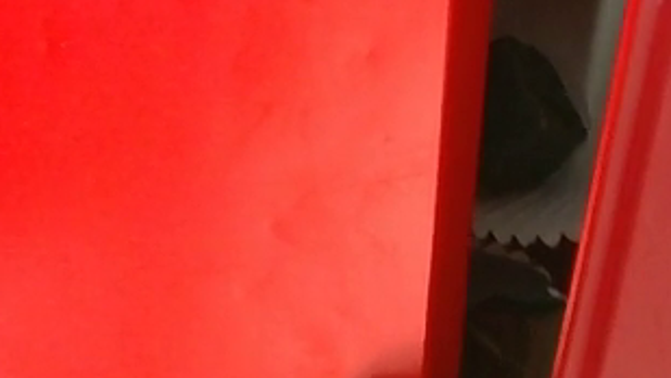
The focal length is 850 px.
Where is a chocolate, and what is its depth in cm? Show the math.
Position in the image: (535, 129)
Edges: (529, 190), (541, 53)
Apparent span = √((541 − 529)² + (190 − 53)²) = 138 px
Physical span ≈ 2.7 cm
Distance = focal length × physical span / apparent span = 850 × 2.7 / 138 = 16.6 cm
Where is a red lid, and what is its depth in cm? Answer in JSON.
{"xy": [124, 53], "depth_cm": 17.3}
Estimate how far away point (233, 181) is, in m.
0.160
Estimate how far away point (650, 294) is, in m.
0.142
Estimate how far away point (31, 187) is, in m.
0.195
